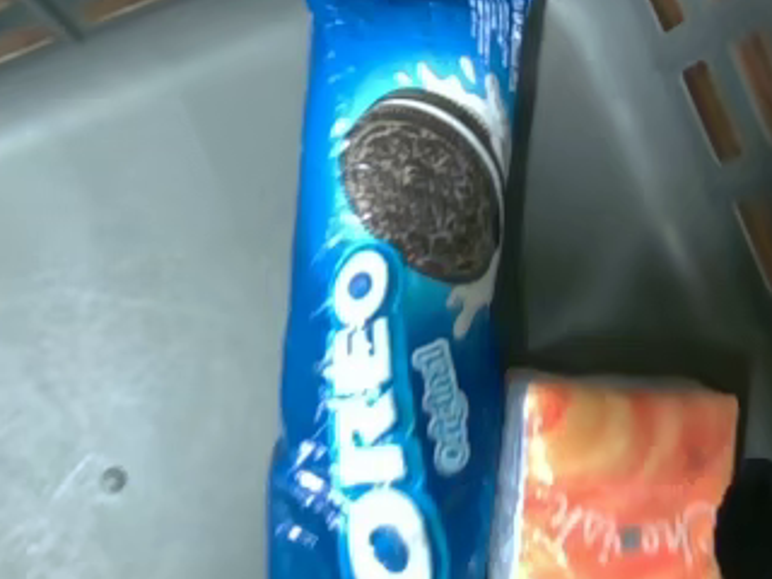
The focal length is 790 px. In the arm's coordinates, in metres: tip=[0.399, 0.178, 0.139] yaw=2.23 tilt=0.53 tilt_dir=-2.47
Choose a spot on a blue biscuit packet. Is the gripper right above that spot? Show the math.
Blue biscuit packet: pixel (379, 493)
Where the gripper would land: (337, 394)
Offset right in the picture ~ 0.011 m
Offset up in the picture ~ -0.024 m
Picture right, in the arm's axes = (cos(yaw), sin(yaw)) = (cos(2.23), sin(2.23)) = (-0.612, 0.790)
Picture up, in the arm's axes = (-sin(yaw), cos(yaw)) = (-0.790, -0.612)
Move = offset right * picture right + offset up * picture up = 0.011 * (-0.612, 0.790) + (-0.024) * (-0.790, -0.612) = (0.012, 0.023) m
Goal = tip + move = (0.399, 0.178) + (0.012, 0.023) = (0.411, 0.201) m
Length of the move = sqrt(0.012**2 + 0.023**2) = 0.026 m
Lined up (within 0.02 m)? 0.026 >= 0.02, so no
